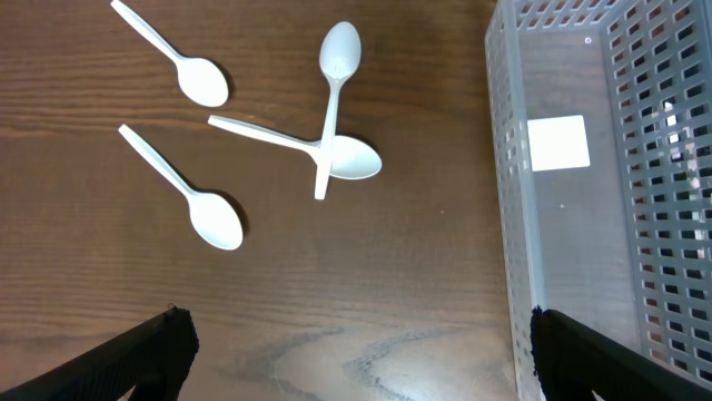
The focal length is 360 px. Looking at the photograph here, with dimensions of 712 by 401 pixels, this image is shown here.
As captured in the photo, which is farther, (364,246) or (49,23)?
(49,23)

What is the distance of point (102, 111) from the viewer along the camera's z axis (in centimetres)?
34.4

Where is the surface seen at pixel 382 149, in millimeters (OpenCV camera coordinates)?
(21, -45, 324)

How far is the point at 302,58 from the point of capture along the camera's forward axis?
336mm

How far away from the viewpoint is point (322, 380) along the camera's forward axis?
31.1cm

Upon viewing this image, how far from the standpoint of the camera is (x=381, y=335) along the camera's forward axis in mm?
311

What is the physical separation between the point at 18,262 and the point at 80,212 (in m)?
0.076

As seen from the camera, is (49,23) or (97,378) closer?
(97,378)

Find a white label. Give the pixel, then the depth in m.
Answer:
[556,143], 0.313 m

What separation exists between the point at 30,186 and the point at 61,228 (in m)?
0.053

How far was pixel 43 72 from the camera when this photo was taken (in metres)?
0.352

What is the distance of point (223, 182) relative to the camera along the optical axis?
331mm

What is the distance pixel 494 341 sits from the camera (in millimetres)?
305

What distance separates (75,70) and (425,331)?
1.356ft

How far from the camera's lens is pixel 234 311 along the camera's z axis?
321 millimetres

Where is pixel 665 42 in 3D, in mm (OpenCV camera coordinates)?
(224, -115, 261)

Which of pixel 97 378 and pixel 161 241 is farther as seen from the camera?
pixel 161 241

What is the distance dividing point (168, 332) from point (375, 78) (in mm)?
289
